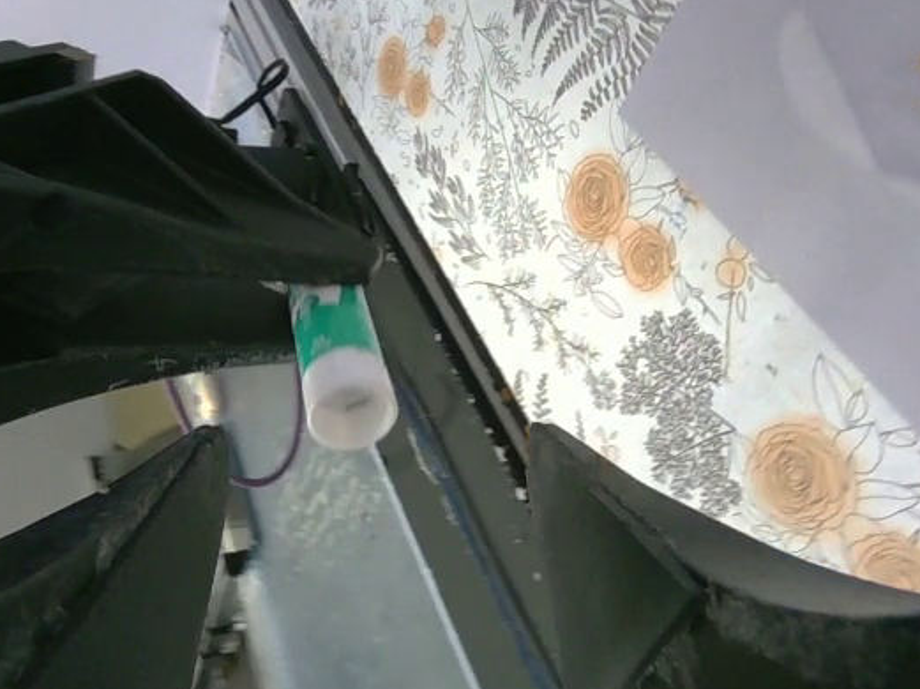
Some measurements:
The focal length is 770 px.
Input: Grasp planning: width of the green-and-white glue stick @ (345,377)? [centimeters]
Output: 1.8 cm
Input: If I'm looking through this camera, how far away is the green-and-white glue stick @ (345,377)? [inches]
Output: 6.4 in
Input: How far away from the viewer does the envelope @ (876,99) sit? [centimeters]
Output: 23.4 cm
